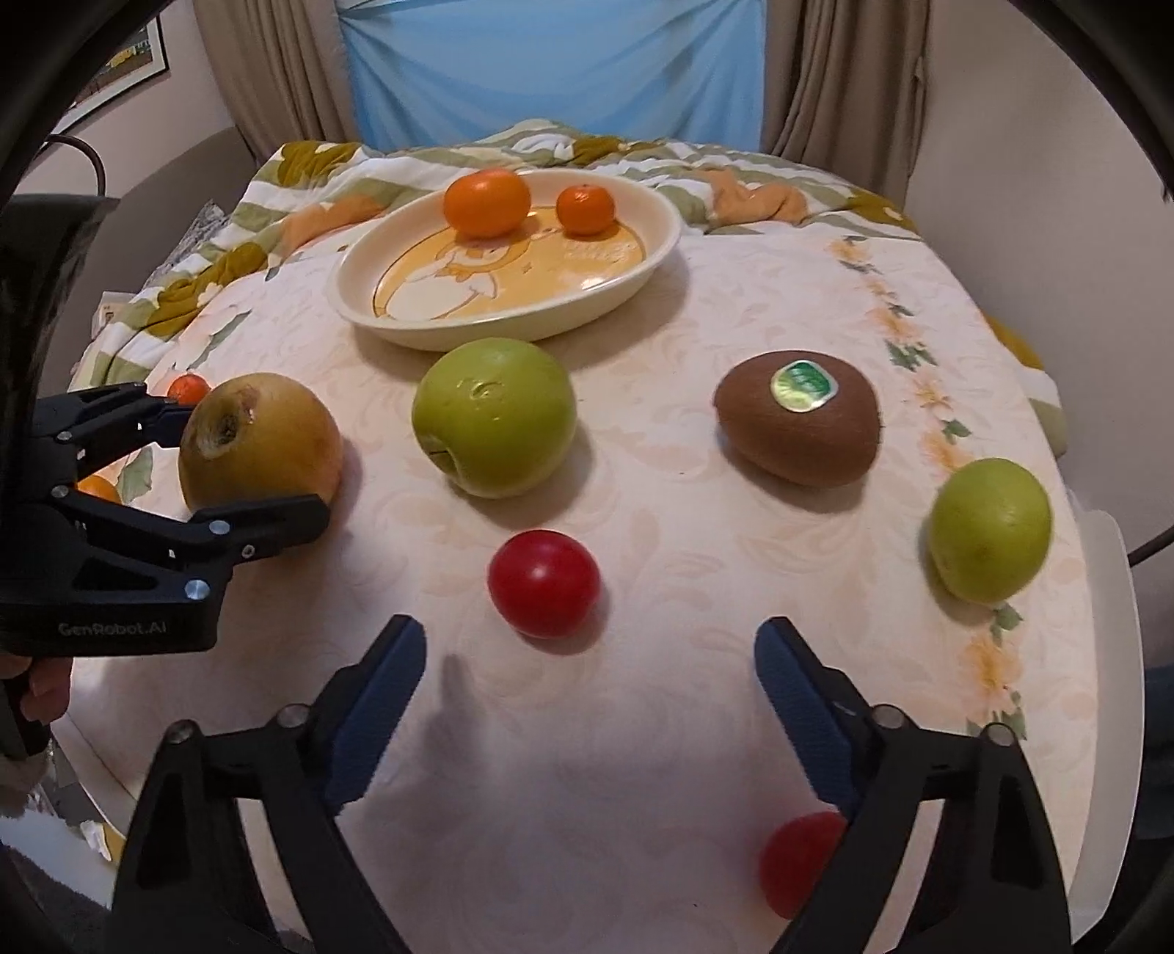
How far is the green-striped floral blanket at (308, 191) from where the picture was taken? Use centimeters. I'd estimate 71.4 cm.
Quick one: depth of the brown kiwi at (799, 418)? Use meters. Estimated at 0.130 m.
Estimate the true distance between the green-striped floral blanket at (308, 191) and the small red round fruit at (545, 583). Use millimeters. Straight line: 1152 mm.
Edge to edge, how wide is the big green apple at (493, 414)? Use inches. I'd put it at 2.0 in.
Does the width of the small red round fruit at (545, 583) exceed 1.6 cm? yes
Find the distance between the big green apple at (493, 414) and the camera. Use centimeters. Somewhere near 12.6 cm.
